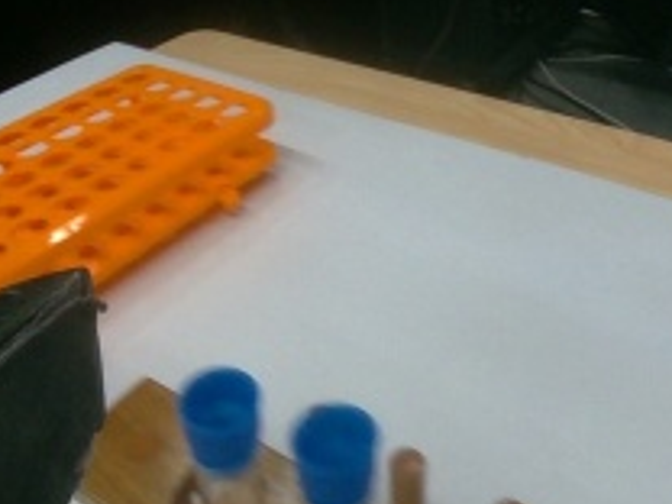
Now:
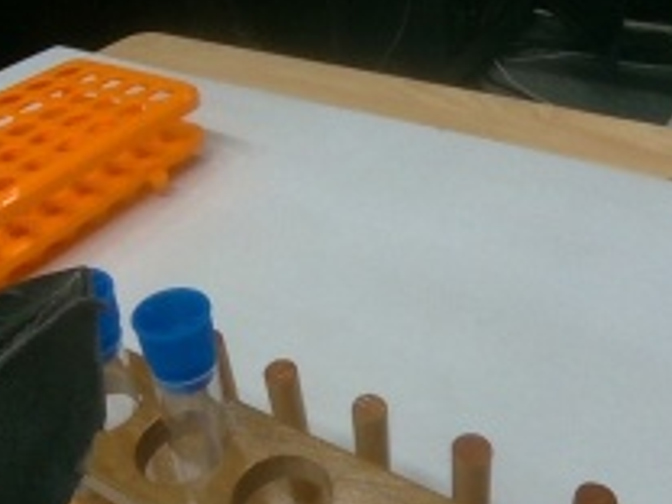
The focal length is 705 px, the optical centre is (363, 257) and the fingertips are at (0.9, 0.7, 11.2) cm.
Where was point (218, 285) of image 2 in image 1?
[285, 318]
